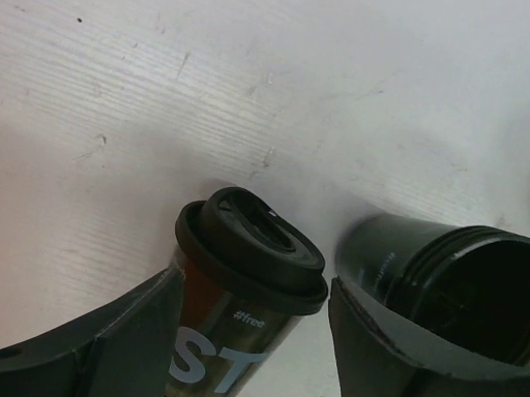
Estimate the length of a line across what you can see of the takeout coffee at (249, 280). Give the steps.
Actual span ≈ 10.6 cm
Edges: (243, 386), (255, 196)
Span in pixels = √((255 − 243)² + (386 − 196)²) = 190 px
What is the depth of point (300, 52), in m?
0.244
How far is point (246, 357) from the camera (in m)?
0.203
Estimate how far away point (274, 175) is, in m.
0.259
